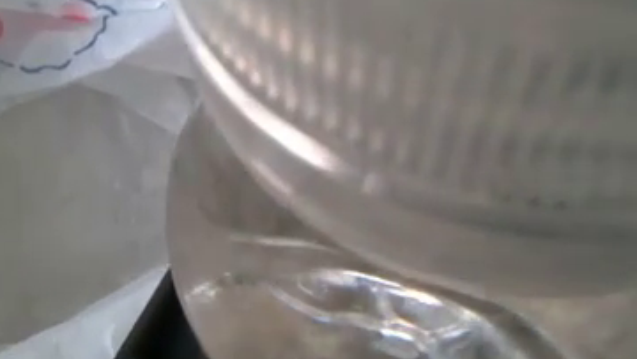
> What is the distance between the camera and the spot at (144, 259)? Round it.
27 cm
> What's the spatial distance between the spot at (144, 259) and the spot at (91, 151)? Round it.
6 cm
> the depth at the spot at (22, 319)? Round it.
23 cm
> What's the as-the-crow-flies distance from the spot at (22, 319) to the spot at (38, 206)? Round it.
5 cm
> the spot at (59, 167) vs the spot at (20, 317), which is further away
the spot at (59, 167)
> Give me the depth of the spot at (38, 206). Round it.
26 cm
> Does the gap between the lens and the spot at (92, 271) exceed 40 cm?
no
